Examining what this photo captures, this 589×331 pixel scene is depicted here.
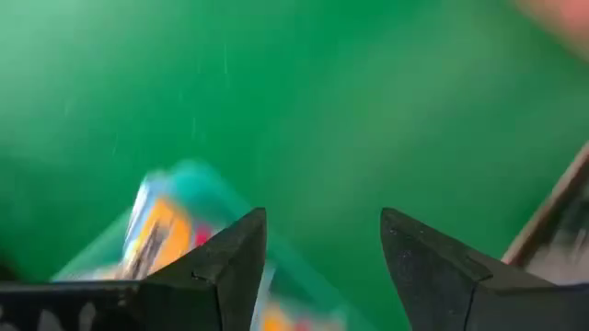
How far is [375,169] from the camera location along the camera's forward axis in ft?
1.018

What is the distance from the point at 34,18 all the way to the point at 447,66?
1.483ft

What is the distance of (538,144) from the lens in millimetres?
331

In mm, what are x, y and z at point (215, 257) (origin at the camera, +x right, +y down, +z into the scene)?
(-18, 20, 68)

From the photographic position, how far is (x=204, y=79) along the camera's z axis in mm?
313

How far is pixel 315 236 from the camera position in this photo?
294 millimetres

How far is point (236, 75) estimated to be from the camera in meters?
0.317

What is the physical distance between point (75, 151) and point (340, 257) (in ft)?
0.928

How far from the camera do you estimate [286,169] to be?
0.995 ft

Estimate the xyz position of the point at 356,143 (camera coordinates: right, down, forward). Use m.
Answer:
(0.063, -0.026, 0.313)

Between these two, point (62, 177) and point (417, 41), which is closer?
point (62, 177)

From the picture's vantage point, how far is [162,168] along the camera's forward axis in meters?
0.295

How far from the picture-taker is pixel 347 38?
1.096 ft

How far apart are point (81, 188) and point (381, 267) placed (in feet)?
0.997

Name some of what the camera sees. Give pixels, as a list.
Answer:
- yellow packet [157, 233]
- teal bin [199, 184]

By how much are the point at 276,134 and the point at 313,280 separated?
150 mm

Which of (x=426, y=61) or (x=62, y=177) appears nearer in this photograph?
(x=62, y=177)
